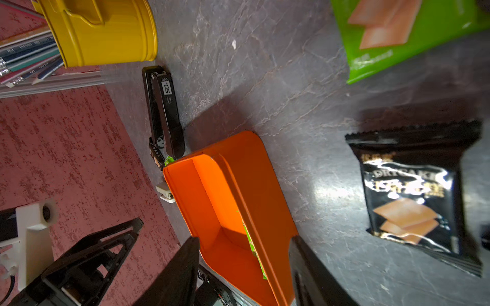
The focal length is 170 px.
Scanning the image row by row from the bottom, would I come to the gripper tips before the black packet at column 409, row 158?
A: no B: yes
B

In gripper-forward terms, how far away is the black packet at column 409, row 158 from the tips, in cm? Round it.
2 centimeters

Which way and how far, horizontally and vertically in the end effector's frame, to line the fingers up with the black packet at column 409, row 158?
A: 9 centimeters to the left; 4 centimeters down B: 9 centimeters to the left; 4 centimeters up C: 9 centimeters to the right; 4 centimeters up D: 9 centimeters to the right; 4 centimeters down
C

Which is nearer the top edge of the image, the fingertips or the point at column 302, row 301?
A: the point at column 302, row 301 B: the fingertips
B

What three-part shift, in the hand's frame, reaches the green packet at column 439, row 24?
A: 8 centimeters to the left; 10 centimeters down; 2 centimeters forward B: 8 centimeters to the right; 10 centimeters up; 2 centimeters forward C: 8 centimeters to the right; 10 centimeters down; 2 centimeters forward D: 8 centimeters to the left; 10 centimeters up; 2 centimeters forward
B

